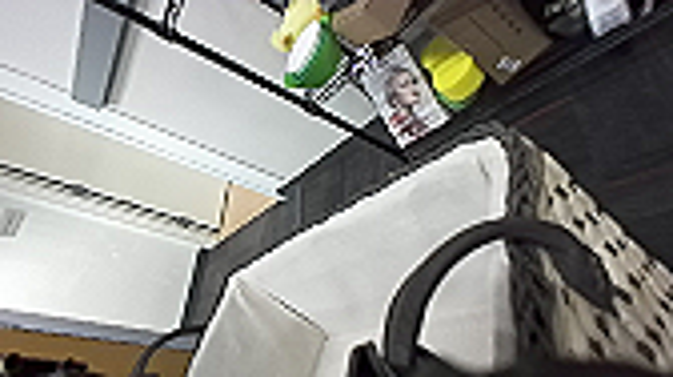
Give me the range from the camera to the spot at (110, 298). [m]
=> I'd estimate 2.6 m.
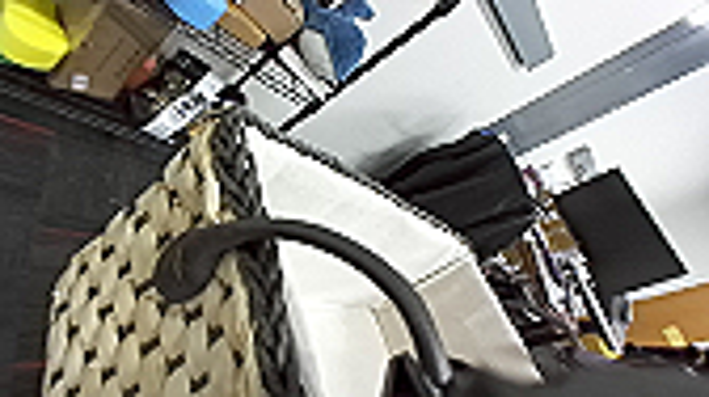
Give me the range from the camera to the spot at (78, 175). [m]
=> I'd estimate 1.1 m.
